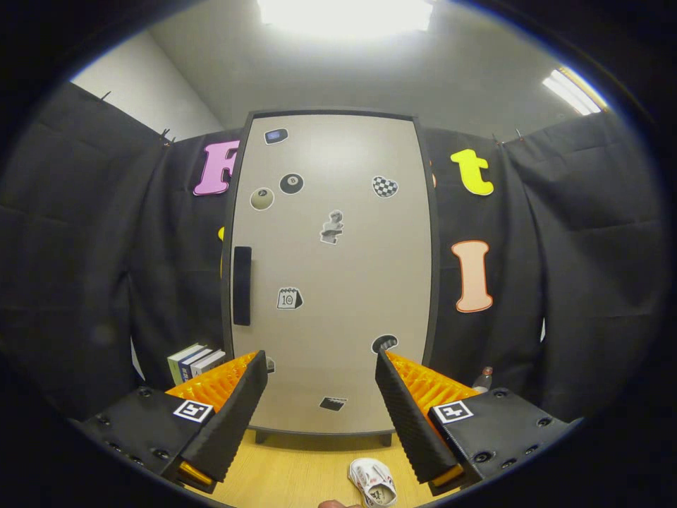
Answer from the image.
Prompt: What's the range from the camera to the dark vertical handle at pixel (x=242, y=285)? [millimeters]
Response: It's 360 millimeters away.

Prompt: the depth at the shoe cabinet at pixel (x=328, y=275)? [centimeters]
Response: That's 37.4 centimeters.

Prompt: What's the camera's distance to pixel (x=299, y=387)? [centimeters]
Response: Depth: 36.3 centimeters.

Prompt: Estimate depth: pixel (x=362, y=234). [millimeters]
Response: About 380 millimeters.

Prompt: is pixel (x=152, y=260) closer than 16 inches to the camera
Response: no

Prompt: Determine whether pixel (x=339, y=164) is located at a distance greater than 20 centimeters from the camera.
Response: yes

